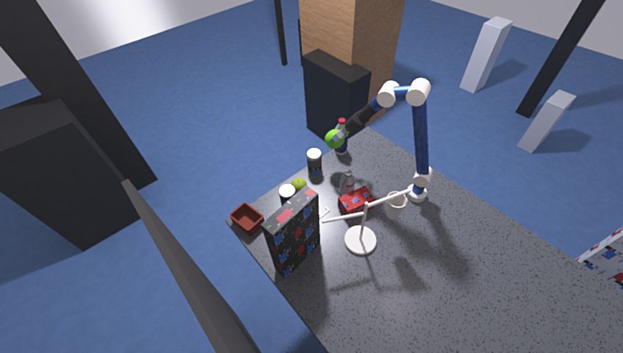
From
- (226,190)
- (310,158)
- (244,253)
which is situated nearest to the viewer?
(310,158)

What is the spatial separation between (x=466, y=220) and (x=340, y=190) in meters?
0.51

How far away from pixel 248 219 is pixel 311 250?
0.30m

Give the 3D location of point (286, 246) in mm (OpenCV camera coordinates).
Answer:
(-76, 217, 922)

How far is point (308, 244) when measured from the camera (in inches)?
41.35

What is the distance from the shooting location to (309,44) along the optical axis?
2.53 metres

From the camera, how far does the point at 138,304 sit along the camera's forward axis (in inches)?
76.30

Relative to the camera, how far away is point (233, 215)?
1.20m

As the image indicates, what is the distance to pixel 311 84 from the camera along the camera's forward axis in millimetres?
2522

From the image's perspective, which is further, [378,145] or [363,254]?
[378,145]

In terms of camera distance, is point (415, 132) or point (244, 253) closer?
point (415, 132)

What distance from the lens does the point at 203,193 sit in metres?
2.51

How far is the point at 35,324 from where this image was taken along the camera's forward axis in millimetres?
1885

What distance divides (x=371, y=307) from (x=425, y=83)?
736mm

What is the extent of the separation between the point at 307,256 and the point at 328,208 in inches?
9.05

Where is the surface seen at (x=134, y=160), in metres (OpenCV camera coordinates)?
(-1.415, -0.126, 2.375)

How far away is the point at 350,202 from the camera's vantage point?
46.45 inches
